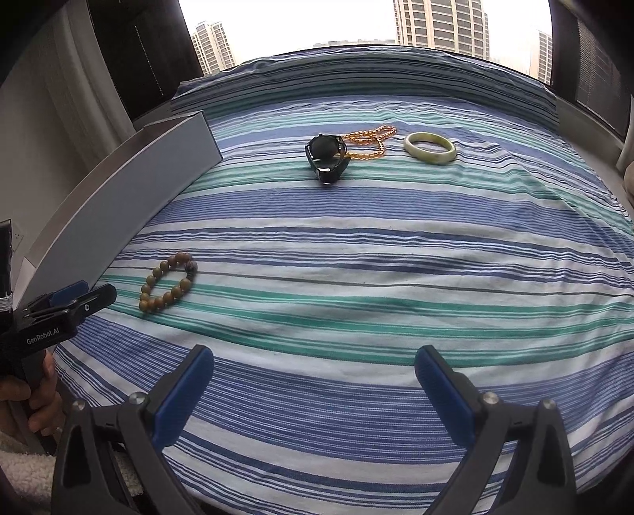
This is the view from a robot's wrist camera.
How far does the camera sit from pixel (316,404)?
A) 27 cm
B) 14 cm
B

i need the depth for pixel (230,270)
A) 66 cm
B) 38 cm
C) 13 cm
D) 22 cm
D

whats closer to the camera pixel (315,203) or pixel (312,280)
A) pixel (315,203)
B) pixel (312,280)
B

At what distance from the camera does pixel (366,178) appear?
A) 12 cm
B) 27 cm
B

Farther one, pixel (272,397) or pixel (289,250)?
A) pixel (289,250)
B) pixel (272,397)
A

